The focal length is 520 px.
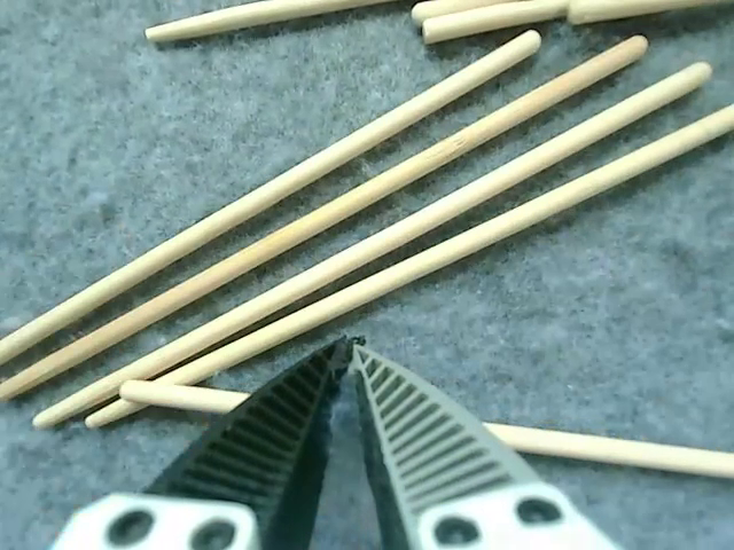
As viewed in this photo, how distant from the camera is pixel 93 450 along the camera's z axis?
0.14 metres

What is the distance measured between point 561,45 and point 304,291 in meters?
0.09

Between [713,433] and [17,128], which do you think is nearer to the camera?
[713,433]

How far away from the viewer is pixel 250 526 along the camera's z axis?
0.230 feet

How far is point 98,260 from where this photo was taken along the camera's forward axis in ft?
0.47

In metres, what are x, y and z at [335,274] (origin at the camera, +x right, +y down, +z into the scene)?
(-0.008, 0.000, 0.134)

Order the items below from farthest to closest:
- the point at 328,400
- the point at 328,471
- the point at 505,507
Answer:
the point at 328,471
the point at 328,400
the point at 505,507

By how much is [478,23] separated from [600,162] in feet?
0.15

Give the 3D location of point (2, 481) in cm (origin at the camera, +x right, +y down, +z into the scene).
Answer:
(-10.0, 5.7, 14.2)

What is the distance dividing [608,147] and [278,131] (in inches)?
3.38

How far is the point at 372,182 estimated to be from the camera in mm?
133

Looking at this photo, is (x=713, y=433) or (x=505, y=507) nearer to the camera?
(x=505, y=507)

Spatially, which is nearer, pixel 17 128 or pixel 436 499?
pixel 436 499

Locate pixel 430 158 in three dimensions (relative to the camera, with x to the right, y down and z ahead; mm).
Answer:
(17, -30, 133)

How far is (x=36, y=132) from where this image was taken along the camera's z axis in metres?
0.15

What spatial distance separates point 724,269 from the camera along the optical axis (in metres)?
0.13

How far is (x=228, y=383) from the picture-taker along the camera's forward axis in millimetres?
137

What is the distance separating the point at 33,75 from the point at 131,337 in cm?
8.2

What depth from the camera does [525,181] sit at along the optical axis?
0.13 metres

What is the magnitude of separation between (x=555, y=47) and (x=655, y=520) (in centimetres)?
12.0

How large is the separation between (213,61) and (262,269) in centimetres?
6.0

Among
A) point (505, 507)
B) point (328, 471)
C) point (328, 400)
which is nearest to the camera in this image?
point (505, 507)

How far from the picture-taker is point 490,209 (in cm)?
13.3
